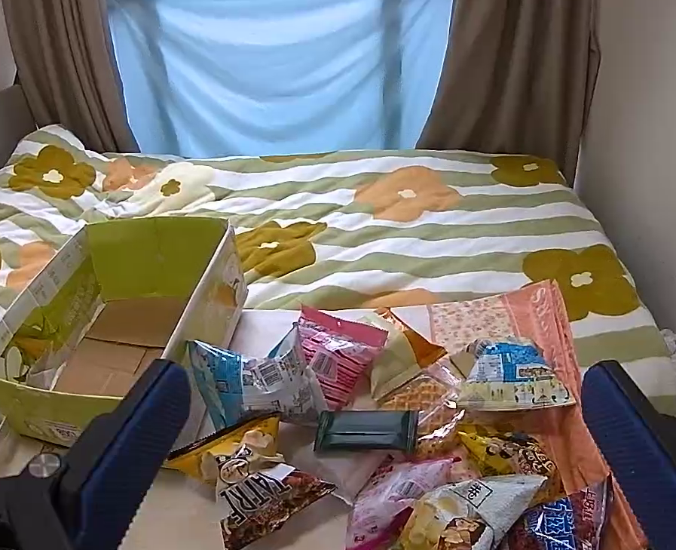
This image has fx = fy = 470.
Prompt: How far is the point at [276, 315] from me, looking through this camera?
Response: 628 millimeters.

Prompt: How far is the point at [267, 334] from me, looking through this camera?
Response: 599 millimeters.

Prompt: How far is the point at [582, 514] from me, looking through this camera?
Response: 282 millimeters.

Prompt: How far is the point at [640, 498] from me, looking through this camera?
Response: 74 millimeters.

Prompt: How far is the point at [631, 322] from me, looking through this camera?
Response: 746 millimeters.

